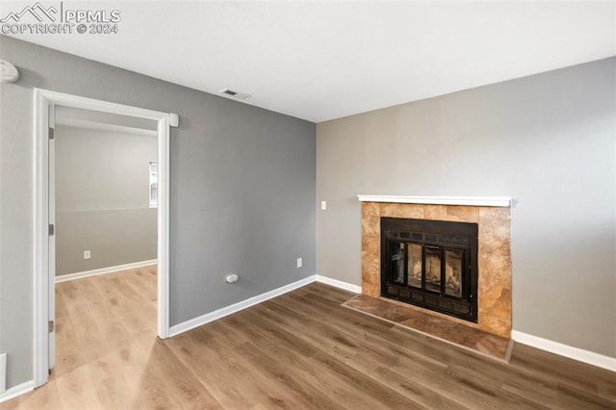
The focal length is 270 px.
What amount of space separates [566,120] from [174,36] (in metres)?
3.22

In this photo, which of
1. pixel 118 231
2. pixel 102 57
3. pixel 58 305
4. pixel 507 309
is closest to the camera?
pixel 102 57

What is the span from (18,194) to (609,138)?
4.48 metres

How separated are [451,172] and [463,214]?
473mm

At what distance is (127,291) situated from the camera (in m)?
3.86

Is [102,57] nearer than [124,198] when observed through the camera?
Yes

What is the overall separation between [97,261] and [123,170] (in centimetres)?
165

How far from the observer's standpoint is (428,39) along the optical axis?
6.24 feet

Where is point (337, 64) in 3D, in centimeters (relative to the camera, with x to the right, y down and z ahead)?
(25, -119, 227)

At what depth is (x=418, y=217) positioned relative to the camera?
10.5ft

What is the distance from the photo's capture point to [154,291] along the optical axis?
3.87m

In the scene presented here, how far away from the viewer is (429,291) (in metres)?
3.16

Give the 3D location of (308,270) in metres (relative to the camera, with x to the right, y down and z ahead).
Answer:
(0.01, 1.03, 4.18)

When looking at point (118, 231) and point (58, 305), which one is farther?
point (118, 231)

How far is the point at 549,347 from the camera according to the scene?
2.41 m

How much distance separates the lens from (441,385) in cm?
200

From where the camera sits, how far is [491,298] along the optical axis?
107 inches

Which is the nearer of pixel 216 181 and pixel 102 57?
pixel 102 57

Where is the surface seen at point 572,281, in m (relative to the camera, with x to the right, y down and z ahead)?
(2.28, 0.66, 2.32)

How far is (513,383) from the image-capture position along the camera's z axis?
79.3 inches

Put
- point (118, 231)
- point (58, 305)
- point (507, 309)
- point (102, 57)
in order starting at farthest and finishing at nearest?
point (118, 231) → point (58, 305) → point (507, 309) → point (102, 57)

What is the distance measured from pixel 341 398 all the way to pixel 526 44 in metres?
2.88

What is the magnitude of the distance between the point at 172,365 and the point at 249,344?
651mm
